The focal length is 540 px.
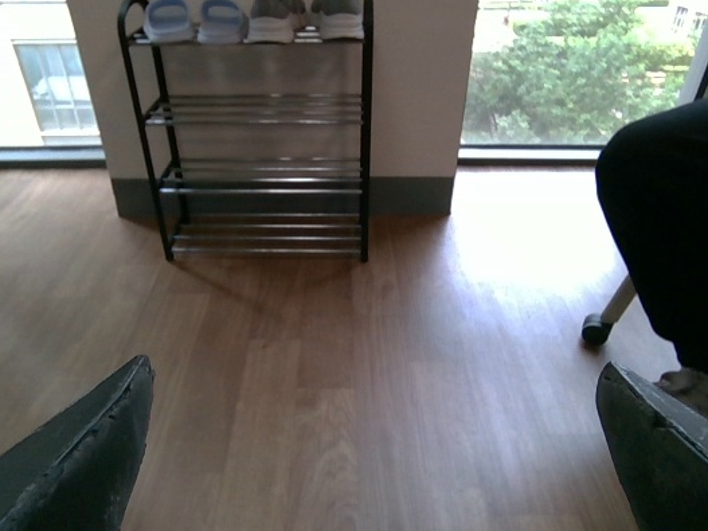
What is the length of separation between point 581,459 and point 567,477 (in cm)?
4.6

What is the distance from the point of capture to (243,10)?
116.7 cm

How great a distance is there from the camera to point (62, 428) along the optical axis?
0.076 meters

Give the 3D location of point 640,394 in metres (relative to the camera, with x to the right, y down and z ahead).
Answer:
(0.047, 0.021, 0.090)

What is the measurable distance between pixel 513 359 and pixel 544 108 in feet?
3.320

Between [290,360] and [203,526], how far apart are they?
1.138ft

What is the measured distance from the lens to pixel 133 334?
108.5 cm

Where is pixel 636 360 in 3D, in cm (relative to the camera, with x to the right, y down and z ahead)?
(54.2, 18.3, 105.0)

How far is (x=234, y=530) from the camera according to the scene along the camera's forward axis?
76.4 cm

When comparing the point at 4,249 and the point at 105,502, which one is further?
the point at 4,249

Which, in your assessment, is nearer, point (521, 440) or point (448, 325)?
point (521, 440)

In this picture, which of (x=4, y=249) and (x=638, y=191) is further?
(x=4, y=249)

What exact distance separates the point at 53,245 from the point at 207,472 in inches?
33.35

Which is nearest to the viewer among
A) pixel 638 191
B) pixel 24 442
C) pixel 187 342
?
pixel 24 442

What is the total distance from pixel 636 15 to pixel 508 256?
883 millimetres

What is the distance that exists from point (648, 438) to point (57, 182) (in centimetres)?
187.5

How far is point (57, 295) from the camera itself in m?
1.188

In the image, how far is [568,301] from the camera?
1198 millimetres

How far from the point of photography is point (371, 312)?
116.6 centimetres

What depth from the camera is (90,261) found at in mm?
1294

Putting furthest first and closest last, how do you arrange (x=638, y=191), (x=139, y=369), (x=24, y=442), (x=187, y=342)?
(x=187, y=342)
(x=638, y=191)
(x=139, y=369)
(x=24, y=442)

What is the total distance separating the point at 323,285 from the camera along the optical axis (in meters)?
1.238

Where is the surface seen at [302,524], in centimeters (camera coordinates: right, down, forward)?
(-7.4, 37.4, 77.3)
